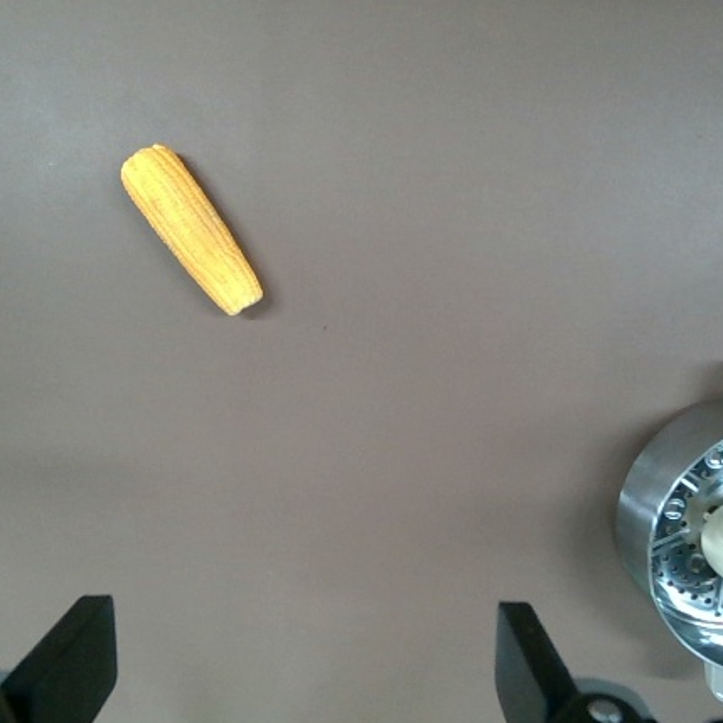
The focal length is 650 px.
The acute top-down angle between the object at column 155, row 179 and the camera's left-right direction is 53 deg.
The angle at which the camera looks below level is 80 deg.
